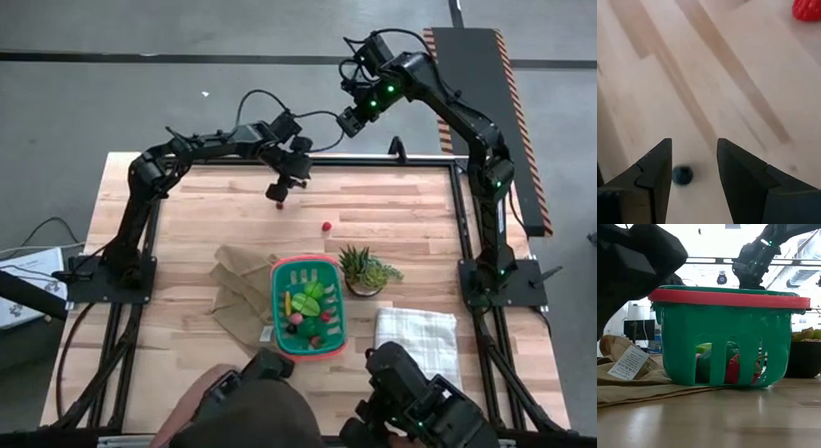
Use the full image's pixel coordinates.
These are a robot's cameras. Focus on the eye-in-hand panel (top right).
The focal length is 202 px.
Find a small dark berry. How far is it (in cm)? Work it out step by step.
Position in the image: (683, 175)
Edges: (682, 165), (682, 185)
Apparent size = 185 - 165 = 20 px
True size ~ 1.3 cm
Distance = focal length * true size / apparent size = 202 * 1.3 / 20 = 13.1 cm
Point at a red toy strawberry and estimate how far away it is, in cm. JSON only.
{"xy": [815, 9], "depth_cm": 13.9}
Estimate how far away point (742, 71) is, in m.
0.154
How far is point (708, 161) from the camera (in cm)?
14.4
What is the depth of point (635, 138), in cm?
16.3
